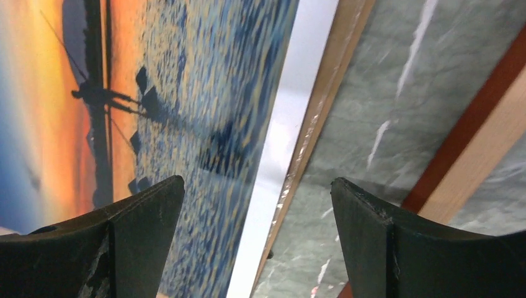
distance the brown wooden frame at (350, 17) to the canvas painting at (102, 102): 5.8 inches.
